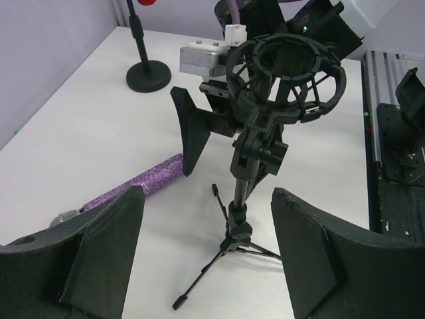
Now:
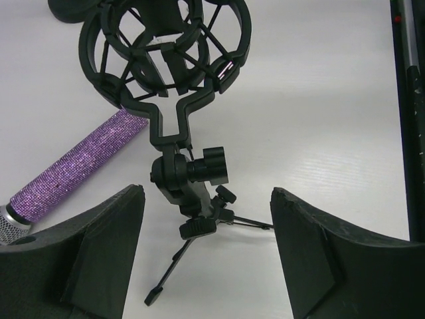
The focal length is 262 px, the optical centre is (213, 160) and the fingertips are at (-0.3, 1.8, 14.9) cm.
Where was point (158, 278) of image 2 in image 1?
[185, 287]
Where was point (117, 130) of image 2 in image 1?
[168, 170]
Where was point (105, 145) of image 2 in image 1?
[157, 178]
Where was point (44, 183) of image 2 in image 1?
[110, 197]
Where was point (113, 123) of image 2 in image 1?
[167, 164]
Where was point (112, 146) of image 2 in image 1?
[162, 180]
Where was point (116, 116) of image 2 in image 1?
[169, 160]
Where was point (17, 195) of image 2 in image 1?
[90, 203]
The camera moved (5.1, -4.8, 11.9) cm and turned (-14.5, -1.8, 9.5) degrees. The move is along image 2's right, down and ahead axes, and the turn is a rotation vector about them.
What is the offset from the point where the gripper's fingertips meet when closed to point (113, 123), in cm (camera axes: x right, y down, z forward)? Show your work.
In image 1: (167, 164)
Lens distortion: small
Corrected for the turn = (167, 164) rotated by (14.5, 1.8, -9.5) degrees = (170, 104)
Disparity in x = 170 - 113 = 57 px
Pixels from centre = 170 - 213 = -43 px
Depth = (focal length * move right - pixels from centre * move ahead) / disparity = (262 * 5.1 - (-43) * 11.9) / 57 = (1336.2 - (-511.7)) / 57 = 1847.9 / 57 = 32.4 cm
Right of the camera = (x - centre x) * depth / focal length = (113 - 213) * 32.4 / 262 = -12.4 cm
Down from the camera = (y - centre y) * depth / focal length = (123 - 160) * 32.4 / 262 = -4.6 cm
Offset = (right, down, depth) - fingertips = (-12.4, -4.6, 32.4) - (-0.3, 1.8, 14.9) = (-12.1, -6.4, 17.5) cm
Would the fingertips close on that exact spot? no
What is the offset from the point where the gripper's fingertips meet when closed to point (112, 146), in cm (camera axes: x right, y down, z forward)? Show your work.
In image 1: (162, 180)
Lens distortion: small
Corrected for the turn = (162, 180) rotated by (14.5, 1.8, -9.5) degrees = (169, 121)
Disparity in x = 169 - 112 = 57 px
Pixels from centre = 169 - 213 = -44 px
Depth = (focal length * move right - pixels from centre * move ahead) / disparity = (262 * 5.1 - (-44) * 11.9) / 57 = (1336.2 - (-523.6)) / 57 = 1859.8 / 57 = 32.6 cm
Right of the camera = (x - centre x) * depth / focal length = (112 - 213) * 32.6 / 262 = -12.6 cm
Down from the camera = (y - centre y) * depth / focal length = (146 - 160) * 32.6 / 262 = -1.7 cm
Offset = (right, down, depth) - fingertips = (-12.6, -1.7, 32.6) - (-0.3, 1.8, 14.9) = (-12.3, -3.5, 17.7) cm
Would the fingertips close on that exact spot? no
